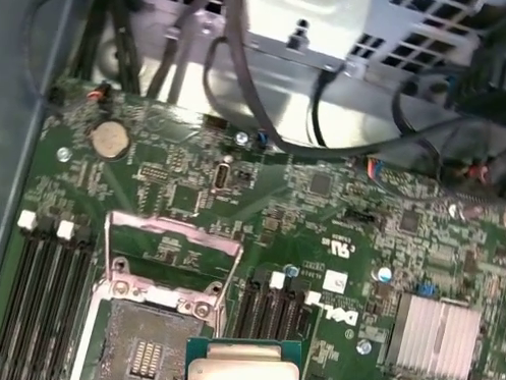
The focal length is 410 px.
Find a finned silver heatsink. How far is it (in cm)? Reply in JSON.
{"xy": [437, 332], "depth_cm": 22.9}
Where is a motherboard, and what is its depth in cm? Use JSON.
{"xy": [226, 236], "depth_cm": 23.3}
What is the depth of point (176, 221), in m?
0.231
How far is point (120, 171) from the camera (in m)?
0.230
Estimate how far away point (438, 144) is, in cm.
23.9
